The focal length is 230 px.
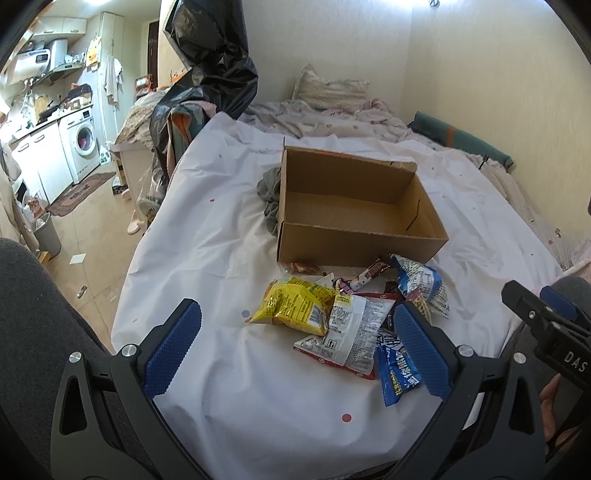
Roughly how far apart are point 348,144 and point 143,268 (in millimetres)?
894

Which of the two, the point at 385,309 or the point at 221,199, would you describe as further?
the point at 221,199

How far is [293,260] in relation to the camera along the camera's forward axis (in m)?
0.358

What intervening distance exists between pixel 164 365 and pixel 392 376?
226mm

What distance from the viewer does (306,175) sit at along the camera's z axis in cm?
44.0

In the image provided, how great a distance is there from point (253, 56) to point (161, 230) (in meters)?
1.578

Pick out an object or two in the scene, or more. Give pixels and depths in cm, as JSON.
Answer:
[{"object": "yellow bag", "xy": [295, 306], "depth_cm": 24.6}, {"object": "grey cloth", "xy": [269, 195], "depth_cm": 48.5}, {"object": "silver-white bag", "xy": [351, 332], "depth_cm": 22.0}, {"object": "bed sheet", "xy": [207, 229], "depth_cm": 41.1}]

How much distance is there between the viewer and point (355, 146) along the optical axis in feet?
2.973

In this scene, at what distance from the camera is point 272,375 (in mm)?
218

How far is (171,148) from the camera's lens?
57.4 cm

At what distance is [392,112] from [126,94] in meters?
3.589

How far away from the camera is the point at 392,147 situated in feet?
2.913

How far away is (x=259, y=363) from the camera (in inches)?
8.99

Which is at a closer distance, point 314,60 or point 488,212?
point 488,212

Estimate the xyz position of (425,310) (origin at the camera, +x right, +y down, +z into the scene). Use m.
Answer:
(0.171, 0.098, 0.257)

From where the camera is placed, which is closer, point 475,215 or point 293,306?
point 293,306

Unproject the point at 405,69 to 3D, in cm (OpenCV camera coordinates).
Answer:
(95.3, -146.9, 143.0)

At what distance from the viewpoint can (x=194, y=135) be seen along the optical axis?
21.84 inches
